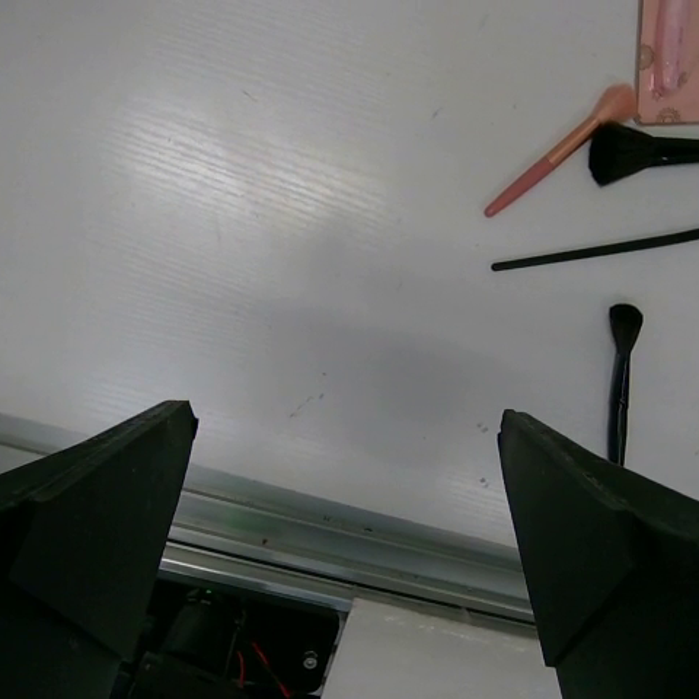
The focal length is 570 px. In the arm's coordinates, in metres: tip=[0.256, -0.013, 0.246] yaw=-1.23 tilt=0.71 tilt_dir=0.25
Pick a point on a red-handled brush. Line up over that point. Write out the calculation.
Red-handled brush: pixel (558, 149)
Spot straight below the gripper: (329, 316)
Gap right in the picture: about 0.147 m
Gap up in the picture: about 0.109 m
Picture right, in the arm's axes = (cos(yaw), sin(yaw)) = (cos(-1.23), sin(-1.23)) = (0.334, -0.942)
Picture up, in the arm's axes = (-sin(yaw), cos(yaw)) = (0.942, 0.334)
Move = gap right * picture right + gap up * picture up = 0.147 * (0.334, -0.942) + 0.109 * (0.942, 0.334) = (0.152, -0.102) m
New position = tip + move = (0.256, -0.013) + (0.152, -0.102) = (0.408, -0.115) m
Length of the move = sqrt(0.152^2 + (-0.102)^2) = 0.183 m
Lined up already (within 0.02 m)? 0.183 >= 0.02, so no
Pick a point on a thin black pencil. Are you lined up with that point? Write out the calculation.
Thin black pencil: pixel (621, 245)
Spot straight below the gripper: (329, 316)
Gap right in the picture: about 0.197 m
Gap up in the picture: about 0.049 m
Picture right, in the arm's axes = (cos(yaw), sin(yaw)) = (cos(-1.23), sin(-1.23)) = (0.334, -0.942)
Picture up, in the arm's axes = (-sin(yaw), cos(yaw)) = (0.942, 0.334)
Move = gap right * picture right + gap up * picture up = 0.197 * (0.334, -0.942) + 0.049 * (0.942, 0.334) = (0.112, -0.169) m
New position = tip + move = (0.256, -0.013) + (0.112, -0.169) = (0.368, -0.182) m
Length of the move = sqrt(0.112^2 + (-0.169)^2) = 0.203 m
Lined up (within 0.02 m)? 0.203 >= 0.02, so no
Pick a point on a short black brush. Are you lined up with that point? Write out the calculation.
Short black brush: pixel (621, 382)
Spot straight below the gripper: (329, 316)
Gap right in the picture: about 0.205 m
Gap up in the picture: about -0.046 m
Picture right, in the arm's axes = (cos(yaw), sin(yaw)) = (cos(-1.23), sin(-1.23)) = (0.334, -0.942)
Picture up, in the arm's axes = (-sin(yaw), cos(yaw)) = (0.942, 0.334)
Move = gap right * picture right + gap up * picture up = 0.205 * (0.334, -0.942) + (-0.046) * (0.942, 0.334) = (0.025, -0.208) m
New position = tip + move = (0.256, -0.013) + (0.025, -0.208) = (0.281, -0.221) m
Length of the move = sqrt(0.025^2 + (-0.208)^2) = 0.209 m
Lined up (within 0.02 m)? 0.209 >= 0.02, so no
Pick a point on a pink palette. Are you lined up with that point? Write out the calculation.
Pink palette: pixel (690, 58)
Spot straight below the gripper: (329, 316)
Gap right in the picture: about 0.230 m
Gap up in the picture: about 0.167 m
Picture right, in the arm's axes = (cos(yaw), sin(yaw)) = (cos(-1.23), sin(-1.23)) = (0.334, -0.942)
Picture up, in the arm's axes = (-sin(yaw), cos(yaw)) = (0.942, 0.334)
Move = gap right * picture right + gap up * picture up = 0.230 * (0.334, -0.942) + 0.167 * (0.942, 0.334) = (0.234, -0.161) m
New position = tip + move = (0.256, -0.013) + (0.234, -0.161) = (0.490, -0.174) m
Length of the move = sqrt(0.234^2 + (-0.161)^2) = 0.284 m
Lined up (within 0.02 m)? 0.284 >= 0.02, so no
